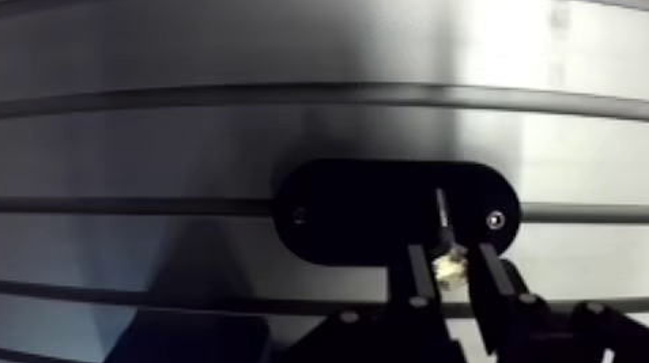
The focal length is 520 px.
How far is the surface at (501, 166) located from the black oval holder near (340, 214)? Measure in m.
0.071 metres
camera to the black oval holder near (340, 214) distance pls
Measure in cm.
21.6 centimetres
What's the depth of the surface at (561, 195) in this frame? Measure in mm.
215 millimetres
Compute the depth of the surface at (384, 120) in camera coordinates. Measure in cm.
21.3 centimetres
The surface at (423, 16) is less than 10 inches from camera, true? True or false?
true
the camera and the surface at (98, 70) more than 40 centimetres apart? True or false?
false
